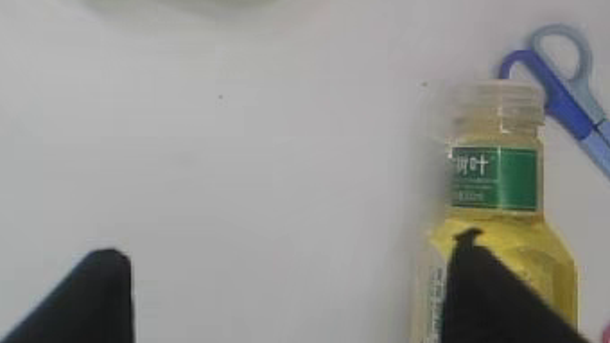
Left or right of the claw is the bottle at (531, 261)?
Looks like right.
Along the approach direction, how far is the bottle at (531, 261) past the fingertips (cm)?
Close to 22.6 cm.
